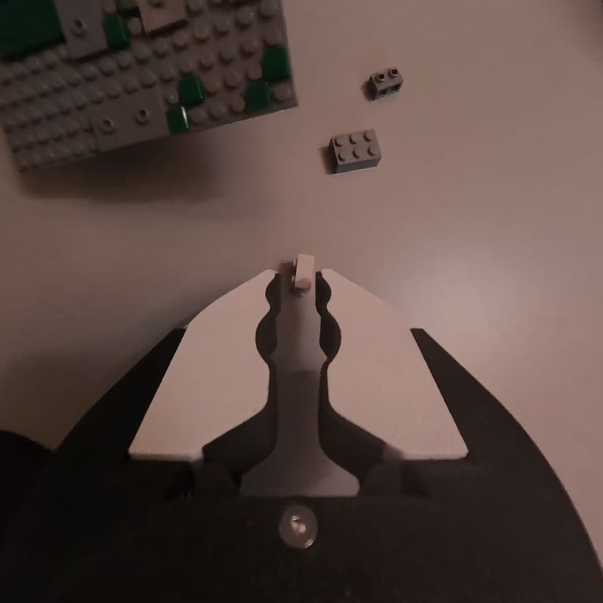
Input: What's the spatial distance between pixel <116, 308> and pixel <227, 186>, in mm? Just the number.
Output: 84
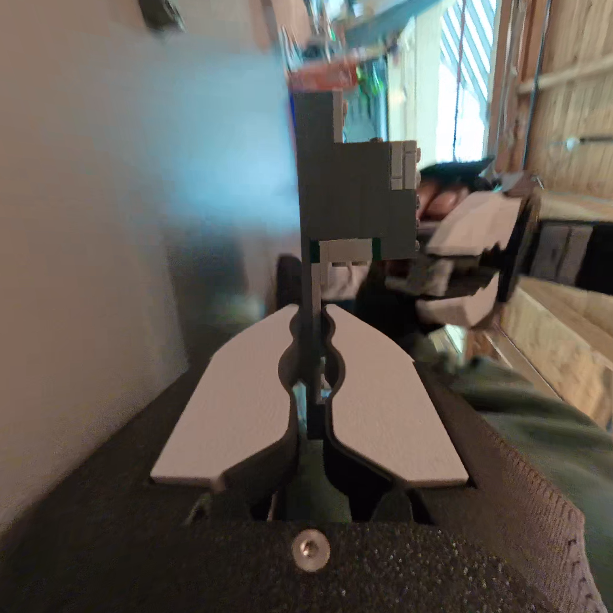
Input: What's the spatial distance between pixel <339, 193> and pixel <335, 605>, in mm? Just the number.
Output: 112
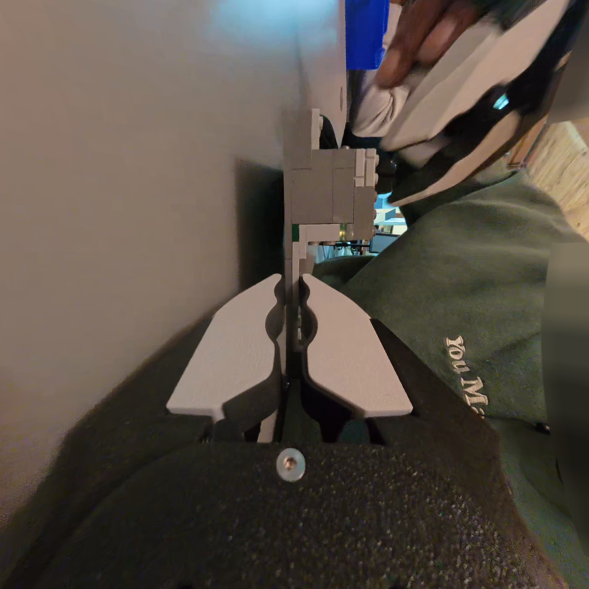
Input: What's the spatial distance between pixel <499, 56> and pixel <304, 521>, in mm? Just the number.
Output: 184
